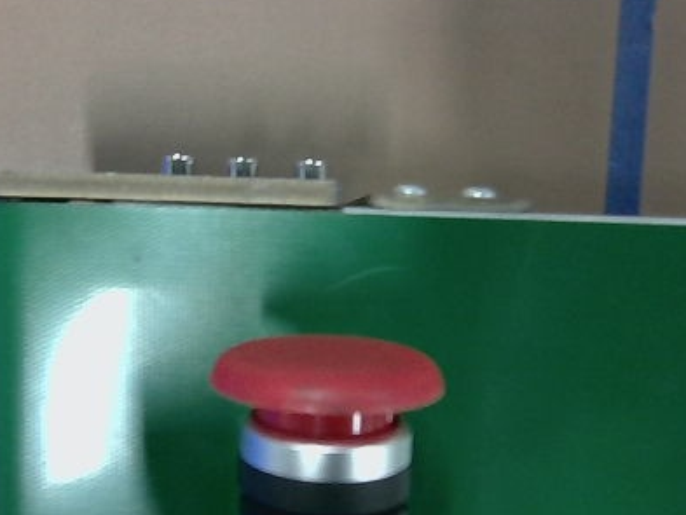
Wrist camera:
Find the distance between the red button at pixel [323, 416] and the spot at pixel [245, 510]. Tell me briefly. -> Roughly 2.4 centimetres.
Is it the spot at pixel [603, 140] or the red button at pixel [323, 416] that's closer to the camera? Tell me briefly. -> The red button at pixel [323, 416] is nearer.
How far are the spot at pixel [603, 140] and the spot at pixel [299, 288] from each other? Tell me briefly. -> Close to 11.5 centimetres.
Quick sanity check: the spot at pixel [245, 510] more than 8 centimetres out from the camera? -> yes
Of the spot at pixel [142, 74] and the spot at pixel [299, 288], which has the smaller depth? Tell me briefly. -> The spot at pixel [299, 288] is closest.
Tell me the distance from the viewpoint to the spot at pixel [381, 227]. Tell me briefly. -> 17.0 centimetres, roughly.
